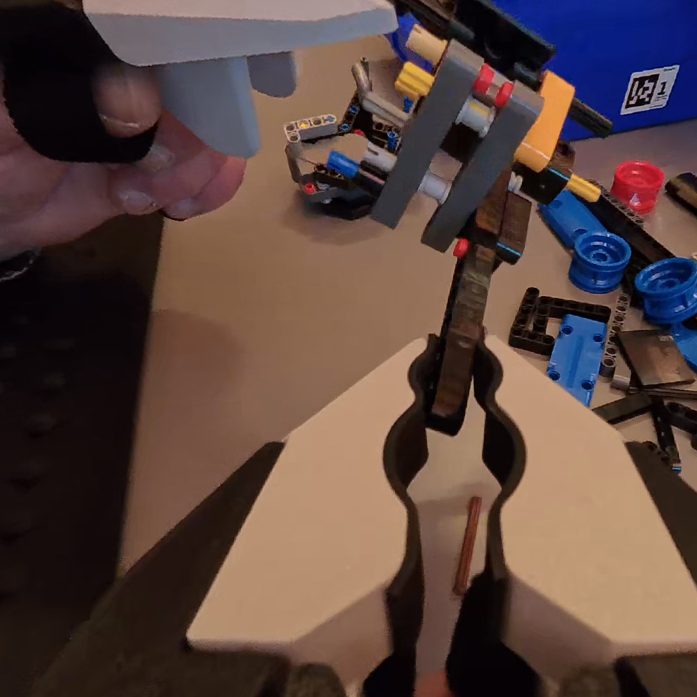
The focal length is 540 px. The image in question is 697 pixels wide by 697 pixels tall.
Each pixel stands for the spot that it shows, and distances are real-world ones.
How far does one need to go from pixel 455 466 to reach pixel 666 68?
1.102ft

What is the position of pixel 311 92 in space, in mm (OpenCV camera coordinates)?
(-20, -206, 471)

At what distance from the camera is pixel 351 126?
1.133 feet

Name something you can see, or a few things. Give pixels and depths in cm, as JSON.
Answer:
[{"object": "red hub", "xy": [637, 182], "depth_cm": 32.2}, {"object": "long black beam", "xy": [464, 324], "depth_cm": 12.7}]

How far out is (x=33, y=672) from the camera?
0.18m

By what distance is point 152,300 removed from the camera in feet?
1.04

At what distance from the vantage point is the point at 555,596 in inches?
2.44

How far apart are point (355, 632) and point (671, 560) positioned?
0.142 ft

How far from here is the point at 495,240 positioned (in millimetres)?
142

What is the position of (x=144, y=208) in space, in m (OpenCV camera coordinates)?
(-0.071, -0.051, 0.228)

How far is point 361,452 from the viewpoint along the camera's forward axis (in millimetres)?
92

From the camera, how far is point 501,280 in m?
0.30

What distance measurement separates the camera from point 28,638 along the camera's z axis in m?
0.19
